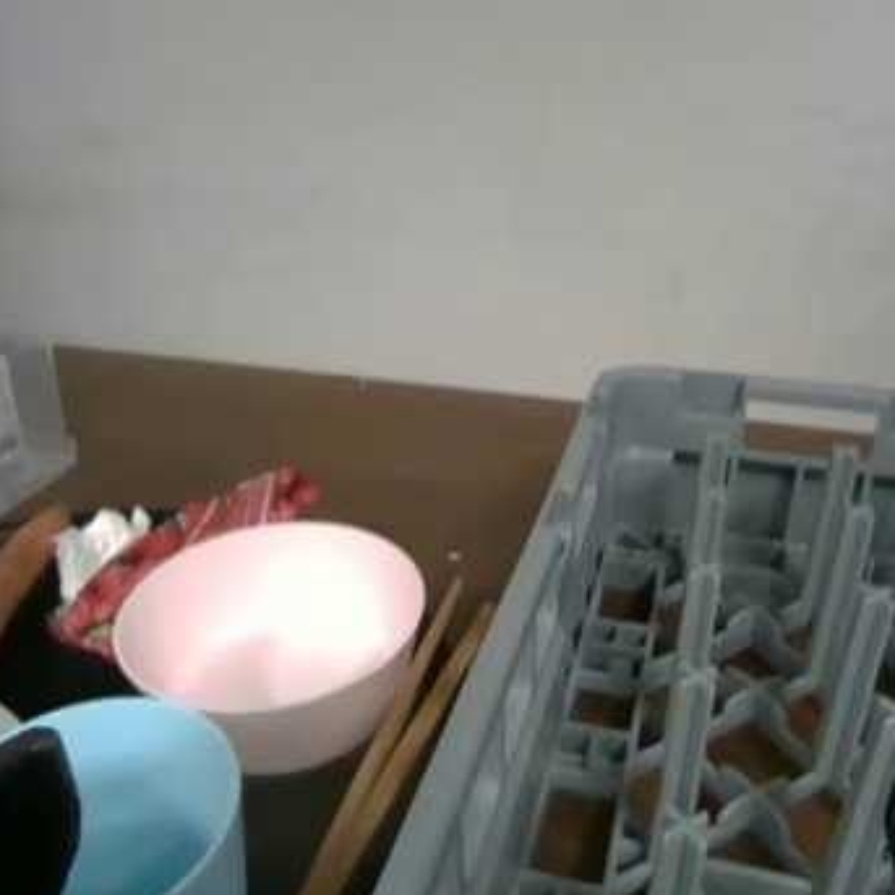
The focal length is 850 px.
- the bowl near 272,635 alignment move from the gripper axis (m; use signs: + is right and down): (-0.091, 0.158)
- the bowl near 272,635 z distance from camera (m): 0.383
